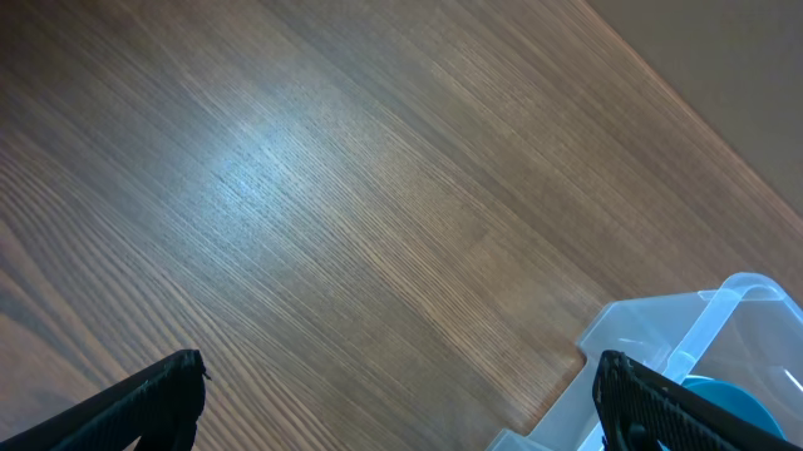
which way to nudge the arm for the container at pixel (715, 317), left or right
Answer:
Right, no doubt.
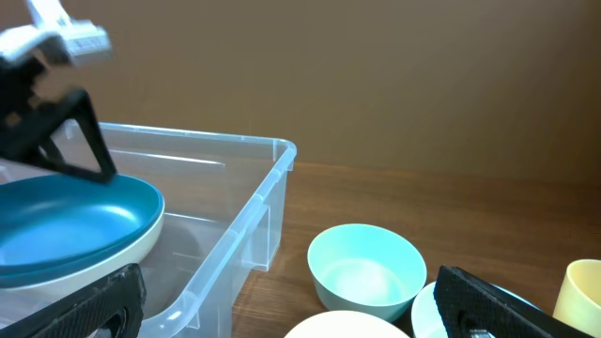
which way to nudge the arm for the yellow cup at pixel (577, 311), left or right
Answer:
Right, no doubt.
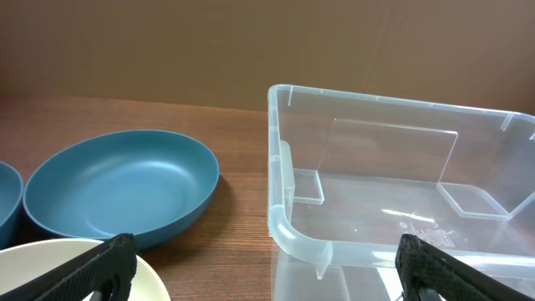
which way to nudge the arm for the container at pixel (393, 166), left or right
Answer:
Right, no doubt.
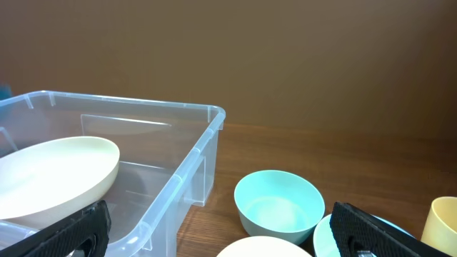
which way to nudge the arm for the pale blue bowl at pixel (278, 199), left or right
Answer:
Right, no doubt.
